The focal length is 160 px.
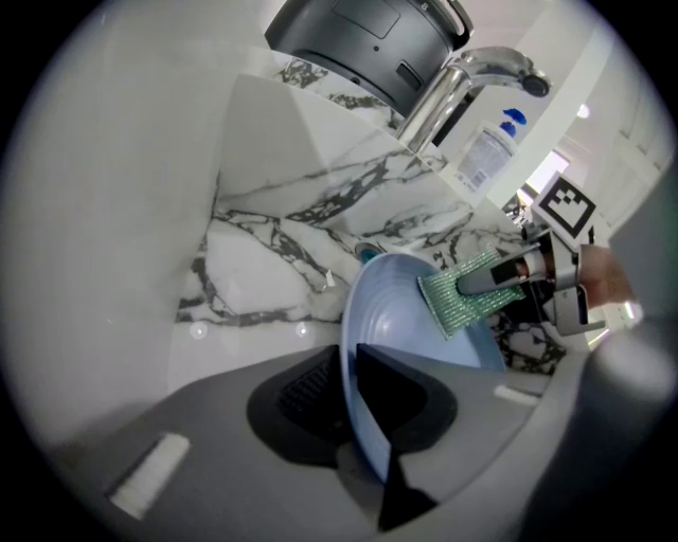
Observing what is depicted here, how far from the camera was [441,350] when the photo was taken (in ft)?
0.493

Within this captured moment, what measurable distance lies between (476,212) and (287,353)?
37.0 centimetres

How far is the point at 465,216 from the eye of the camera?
247 mm

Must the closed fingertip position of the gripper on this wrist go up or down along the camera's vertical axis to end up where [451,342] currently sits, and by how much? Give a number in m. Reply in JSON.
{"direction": "down", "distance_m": 0.041}

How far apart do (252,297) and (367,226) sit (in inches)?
6.84

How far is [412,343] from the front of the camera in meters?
0.143

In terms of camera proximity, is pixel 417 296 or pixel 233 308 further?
pixel 417 296

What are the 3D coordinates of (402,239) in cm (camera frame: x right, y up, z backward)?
(10.4, 5.1, -26.4)

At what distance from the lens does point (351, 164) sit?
14.5cm

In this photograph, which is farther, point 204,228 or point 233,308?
point 204,228

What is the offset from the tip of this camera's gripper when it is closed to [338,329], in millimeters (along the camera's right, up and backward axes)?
(-11, 4, -14)

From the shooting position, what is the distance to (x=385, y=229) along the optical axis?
0.234 metres

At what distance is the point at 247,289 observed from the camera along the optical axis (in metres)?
0.108

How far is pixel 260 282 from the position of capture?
11.7cm

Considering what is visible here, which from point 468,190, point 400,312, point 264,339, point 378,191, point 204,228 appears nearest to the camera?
point 264,339

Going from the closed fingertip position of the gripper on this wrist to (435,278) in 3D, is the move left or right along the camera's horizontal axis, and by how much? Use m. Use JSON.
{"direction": "right", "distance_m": 0.115}

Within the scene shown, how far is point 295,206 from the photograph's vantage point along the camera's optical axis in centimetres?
17.1

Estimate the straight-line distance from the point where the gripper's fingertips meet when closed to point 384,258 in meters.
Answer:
0.087

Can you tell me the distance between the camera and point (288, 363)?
7.7 cm

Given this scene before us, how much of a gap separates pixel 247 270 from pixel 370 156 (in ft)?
0.522

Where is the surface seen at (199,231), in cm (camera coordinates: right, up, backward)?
(-12.1, 3.2, -10.7)

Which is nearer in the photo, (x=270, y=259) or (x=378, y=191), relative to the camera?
(x=270, y=259)

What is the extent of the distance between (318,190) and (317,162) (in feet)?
0.099

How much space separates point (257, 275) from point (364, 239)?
161 mm

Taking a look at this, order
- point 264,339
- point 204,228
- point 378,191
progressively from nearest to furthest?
point 264,339, point 204,228, point 378,191

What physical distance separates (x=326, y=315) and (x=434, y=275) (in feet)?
0.500

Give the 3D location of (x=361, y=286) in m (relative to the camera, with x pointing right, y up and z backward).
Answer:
(0.017, -0.015, -0.134)
